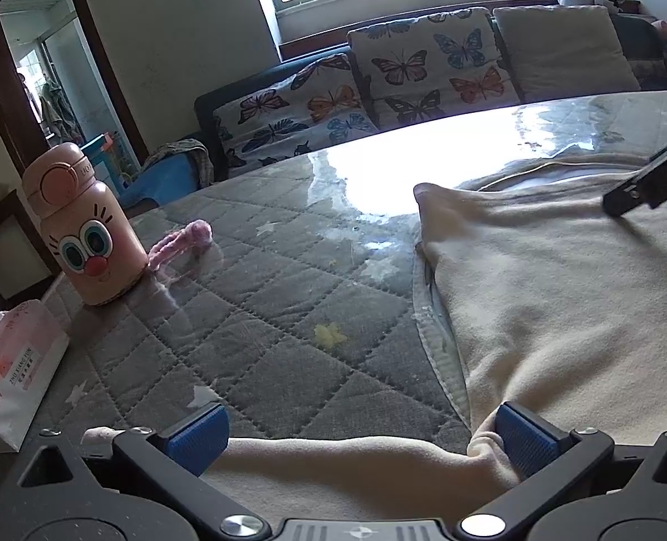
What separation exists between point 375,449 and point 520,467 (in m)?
0.058

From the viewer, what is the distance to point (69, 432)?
224mm

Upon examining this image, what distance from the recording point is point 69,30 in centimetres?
282.2

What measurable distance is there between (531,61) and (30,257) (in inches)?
117.94

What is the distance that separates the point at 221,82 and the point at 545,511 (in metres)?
2.007

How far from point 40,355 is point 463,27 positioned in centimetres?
174.7

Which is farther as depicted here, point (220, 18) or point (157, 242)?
point (220, 18)

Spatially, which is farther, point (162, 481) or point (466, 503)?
point (466, 503)

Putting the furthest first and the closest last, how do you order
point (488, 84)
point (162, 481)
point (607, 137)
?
1. point (488, 84)
2. point (607, 137)
3. point (162, 481)

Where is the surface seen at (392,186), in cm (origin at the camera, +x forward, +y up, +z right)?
(35.8, 7.5, 5.1)

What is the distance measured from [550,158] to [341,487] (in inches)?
12.82

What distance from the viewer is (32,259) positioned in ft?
7.149

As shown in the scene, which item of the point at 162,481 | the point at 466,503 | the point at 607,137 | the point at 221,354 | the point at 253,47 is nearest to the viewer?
the point at 162,481

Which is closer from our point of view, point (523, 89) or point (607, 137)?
point (607, 137)

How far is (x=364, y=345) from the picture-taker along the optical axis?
0.211m

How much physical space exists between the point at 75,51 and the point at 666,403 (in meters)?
4.403

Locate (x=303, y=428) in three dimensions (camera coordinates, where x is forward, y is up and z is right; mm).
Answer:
(179, -72, -15)

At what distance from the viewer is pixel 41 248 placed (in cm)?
215.5

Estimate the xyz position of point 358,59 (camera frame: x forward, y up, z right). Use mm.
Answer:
(1546, 874, 90)

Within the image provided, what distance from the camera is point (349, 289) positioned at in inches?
9.97

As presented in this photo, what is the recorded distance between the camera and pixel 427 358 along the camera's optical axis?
0.191 meters

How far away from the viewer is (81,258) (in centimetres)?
31.8

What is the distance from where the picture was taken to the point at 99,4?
145.8 cm
